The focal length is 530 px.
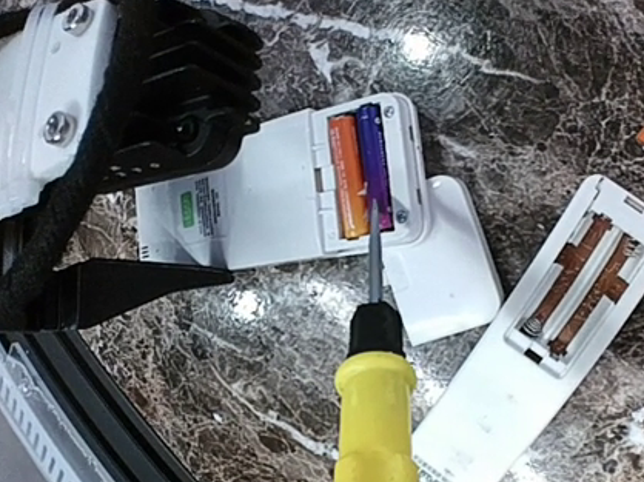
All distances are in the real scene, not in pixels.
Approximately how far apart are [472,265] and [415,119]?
0.054 m

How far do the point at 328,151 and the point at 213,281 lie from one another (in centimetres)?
6.6

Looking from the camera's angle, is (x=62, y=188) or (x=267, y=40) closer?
(x=62, y=188)

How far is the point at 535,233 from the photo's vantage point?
0.565ft

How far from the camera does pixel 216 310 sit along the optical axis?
0.779 ft

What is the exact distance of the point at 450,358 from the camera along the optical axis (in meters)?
0.188

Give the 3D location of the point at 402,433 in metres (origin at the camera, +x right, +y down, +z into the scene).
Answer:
(0.016, 0.039, 0.101)

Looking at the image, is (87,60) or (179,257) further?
(179,257)

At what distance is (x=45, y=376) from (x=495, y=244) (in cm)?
29.0

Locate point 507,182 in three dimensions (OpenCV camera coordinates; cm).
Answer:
(6.5, -2.1, 17.7)

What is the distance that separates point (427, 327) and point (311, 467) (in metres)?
0.089

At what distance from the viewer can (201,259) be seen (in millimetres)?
216

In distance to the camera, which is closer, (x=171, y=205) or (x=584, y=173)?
(x=584, y=173)

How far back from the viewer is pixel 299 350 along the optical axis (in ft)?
0.714

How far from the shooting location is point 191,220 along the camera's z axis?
0.218 m

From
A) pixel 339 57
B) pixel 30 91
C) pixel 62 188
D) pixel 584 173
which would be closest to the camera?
pixel 62 188

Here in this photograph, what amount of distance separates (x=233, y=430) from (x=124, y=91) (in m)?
0.188

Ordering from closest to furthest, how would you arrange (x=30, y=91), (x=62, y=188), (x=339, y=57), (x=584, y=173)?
1. (x=62, y=188)
2. (x=30, y=91)
3. (x=584, y=173)
4. (x=339, y=57)

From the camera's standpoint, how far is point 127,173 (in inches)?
4.23

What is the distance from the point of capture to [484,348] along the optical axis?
161 millimetres

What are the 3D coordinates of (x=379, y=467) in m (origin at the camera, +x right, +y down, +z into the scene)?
(0.010, 0.043, 0.093)

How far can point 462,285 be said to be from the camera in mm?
174

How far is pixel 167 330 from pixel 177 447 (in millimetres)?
62
